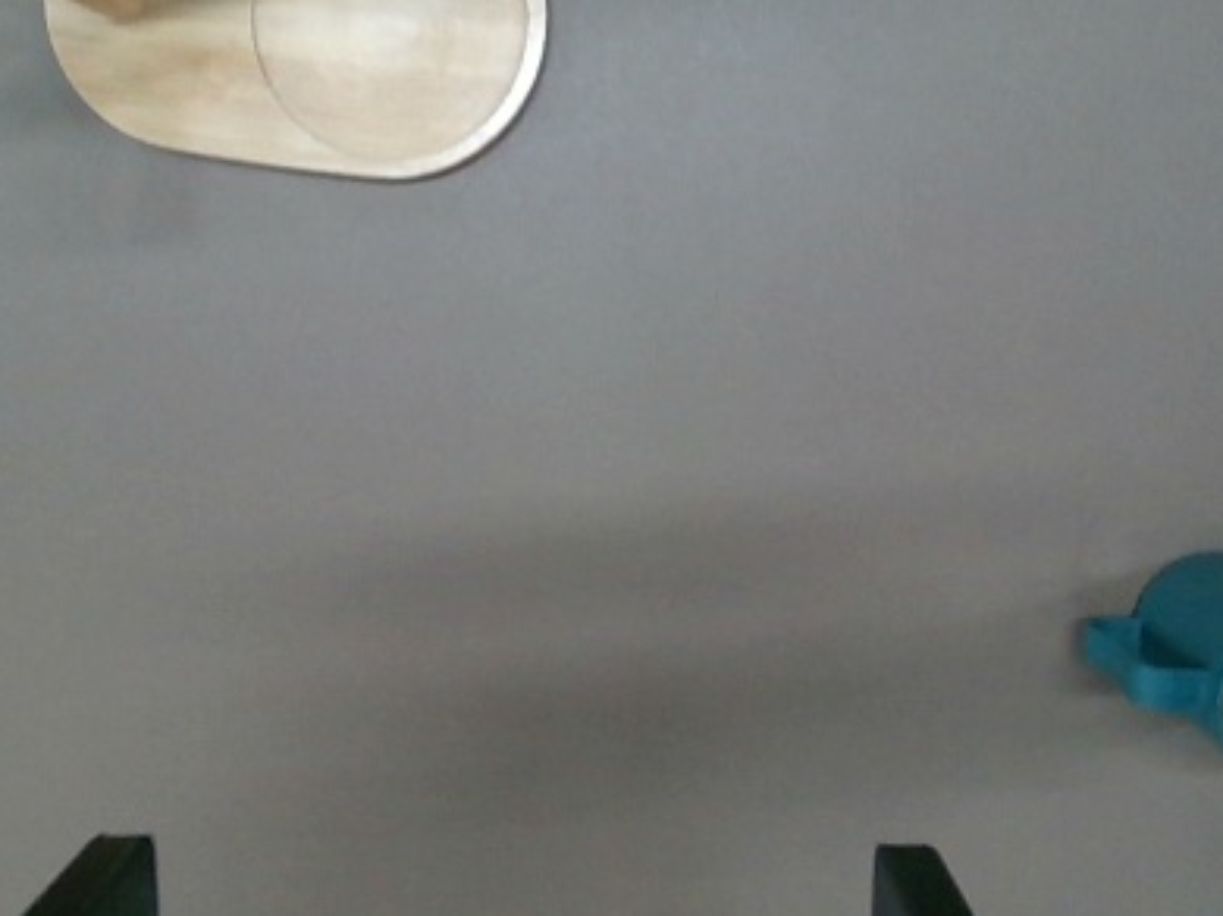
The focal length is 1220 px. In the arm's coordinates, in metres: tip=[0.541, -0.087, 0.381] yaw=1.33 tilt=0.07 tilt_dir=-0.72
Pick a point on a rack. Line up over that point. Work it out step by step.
Rack: at (305, 10)
Going straight down, the gripper lands at: (602, 412)
Offset right in the picture ~ -0.124 m
Offset up in the picture ~ 0.179 m
Picture right, in the arm's axes = (cos(yaw), sin(yaw)) = (cos(1.33), sin(1.33)) = (0.238, 0.971)
Picture up, in the arm's axes = (-sin(yaw), cos(yaw)) = (-0.971, 0.238)
Move = offset right * picture right + offset up * picture up = -0.124 * (0.238, 0.971) + 0.179 * (-0.971, 0.238) = (-0.203, -0.078) m
Goal = tip + move = (0.541, -0.087) + (-0.203, -0.078) = (0.338, -0.165) m
Distance to move = sqrt((-0.203)**2 + (-0.078)**2) = 0.217 m
Lined up already (within 0.02 m)? 0.217 >= 0.02, so no
